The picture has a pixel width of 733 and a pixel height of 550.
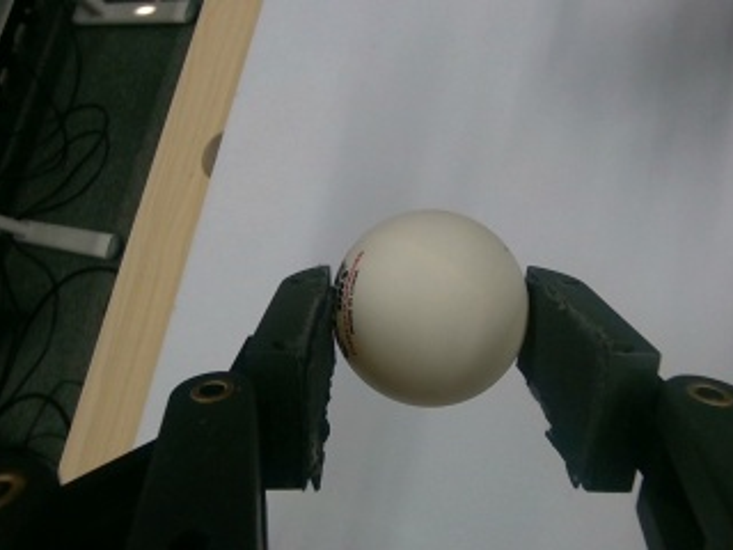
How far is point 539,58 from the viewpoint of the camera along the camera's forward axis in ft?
1.185

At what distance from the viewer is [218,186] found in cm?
44.3

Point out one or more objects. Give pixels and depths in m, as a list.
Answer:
- ball (429, 308): 0.078 m

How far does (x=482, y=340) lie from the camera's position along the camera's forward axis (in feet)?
0.255

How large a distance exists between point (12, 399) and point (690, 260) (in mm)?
1670

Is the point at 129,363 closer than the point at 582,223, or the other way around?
the point at 582,223

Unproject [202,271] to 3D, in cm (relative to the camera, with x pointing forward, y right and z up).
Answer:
(43.0, -14.0, 0.3)

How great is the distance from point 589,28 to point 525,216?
0.147 metres

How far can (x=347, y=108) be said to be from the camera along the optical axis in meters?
0.413

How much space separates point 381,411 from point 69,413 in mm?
1303

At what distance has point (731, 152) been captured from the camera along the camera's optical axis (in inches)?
11.92

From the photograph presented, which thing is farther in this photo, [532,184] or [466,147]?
[466,147]

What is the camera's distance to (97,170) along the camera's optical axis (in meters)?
1.508

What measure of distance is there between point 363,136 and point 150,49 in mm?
1437

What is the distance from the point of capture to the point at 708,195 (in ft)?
0.992

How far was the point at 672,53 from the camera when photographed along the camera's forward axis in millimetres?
328

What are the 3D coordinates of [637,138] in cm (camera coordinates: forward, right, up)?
(32.5, 18.2, 9.1)

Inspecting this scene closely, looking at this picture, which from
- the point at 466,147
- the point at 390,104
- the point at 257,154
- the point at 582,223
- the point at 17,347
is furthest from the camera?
the point at 17,347
